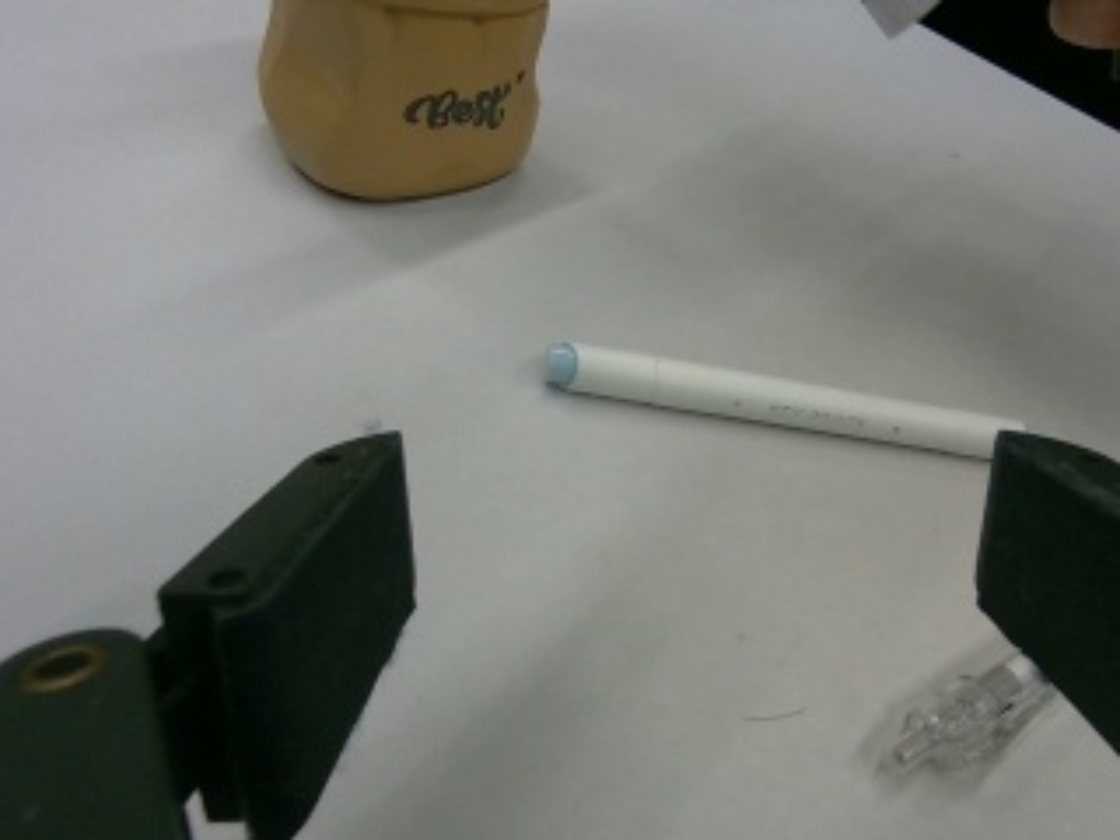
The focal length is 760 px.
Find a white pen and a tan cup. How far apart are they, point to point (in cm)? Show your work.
White pen: at (782, 404), depth ≈ 20.4 cm
Tan cup: at (400, 92), depth ≈ 20.5 cm
Difference in the image plane ≈ 13.3 cm
Depth difference = 20.5 - 20.4 = 0.1 cm
Straight-line distance = sqrt(difference in the image plane^2 + depth difference^2) = sqrt(13.3^2 + 0.1^2) = 13.3 cm
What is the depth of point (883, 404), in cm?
21.1
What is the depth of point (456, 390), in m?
0.19
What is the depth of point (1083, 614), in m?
0.08
